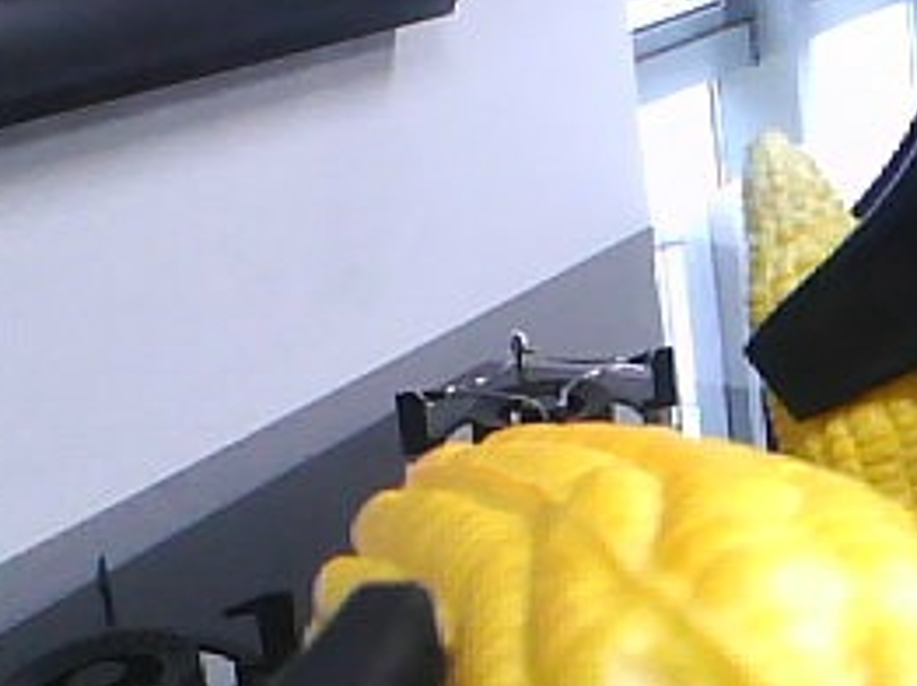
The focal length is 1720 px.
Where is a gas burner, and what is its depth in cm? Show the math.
Location: (530, 386)
Opposite edges: (395, 405), (673, 367)
Size in the image = sqrt((673 - 395)^2 + (405 - 367)^2) = 281 px
Actual size: about 19.3 cm
Depth = focal length * actual size / size in the image = 1720 * 19.3 / 281 = 118.1 cm
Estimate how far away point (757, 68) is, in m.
2.306
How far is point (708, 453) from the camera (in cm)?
11.7
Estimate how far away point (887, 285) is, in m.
0.388
